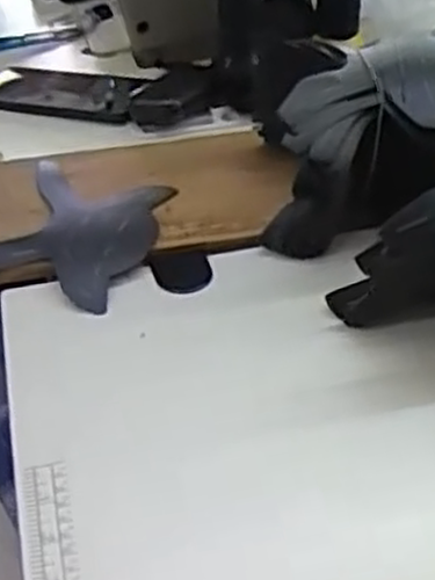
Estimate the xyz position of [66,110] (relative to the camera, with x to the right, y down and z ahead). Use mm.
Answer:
(-143, -170, 837)

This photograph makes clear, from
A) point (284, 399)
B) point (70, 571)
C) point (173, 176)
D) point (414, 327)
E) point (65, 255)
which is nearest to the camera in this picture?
point (70, 571)

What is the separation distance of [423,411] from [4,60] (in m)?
0.676

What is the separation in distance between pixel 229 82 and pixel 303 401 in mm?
434

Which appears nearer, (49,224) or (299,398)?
(299,398)

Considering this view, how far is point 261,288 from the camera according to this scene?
1.961 feet

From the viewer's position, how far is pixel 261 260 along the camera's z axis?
2.050ft

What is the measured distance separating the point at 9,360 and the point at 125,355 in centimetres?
7.4

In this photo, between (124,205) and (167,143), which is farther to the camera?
(167,143)

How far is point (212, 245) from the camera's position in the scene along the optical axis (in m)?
0.633

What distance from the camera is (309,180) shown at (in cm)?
57.6

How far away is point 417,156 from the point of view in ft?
1.996

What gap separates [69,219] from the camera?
0.657 metres

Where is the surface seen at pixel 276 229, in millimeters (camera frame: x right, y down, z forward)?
(44, -45, 637)

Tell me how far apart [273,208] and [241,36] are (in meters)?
0.298

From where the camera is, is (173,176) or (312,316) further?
(173,176)

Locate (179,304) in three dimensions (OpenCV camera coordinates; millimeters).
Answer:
(-26, 10, 591)

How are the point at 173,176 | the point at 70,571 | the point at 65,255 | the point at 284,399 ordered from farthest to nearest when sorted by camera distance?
1. the point at 173,176
2. the point at 65,255
3. the point at 284,399
4. the point at 70,571

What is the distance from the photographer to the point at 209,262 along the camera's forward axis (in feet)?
2.037

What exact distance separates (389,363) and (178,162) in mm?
287

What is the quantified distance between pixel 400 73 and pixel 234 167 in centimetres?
15.8

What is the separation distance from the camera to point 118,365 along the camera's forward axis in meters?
0.539

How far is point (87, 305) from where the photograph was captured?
0.592 meters
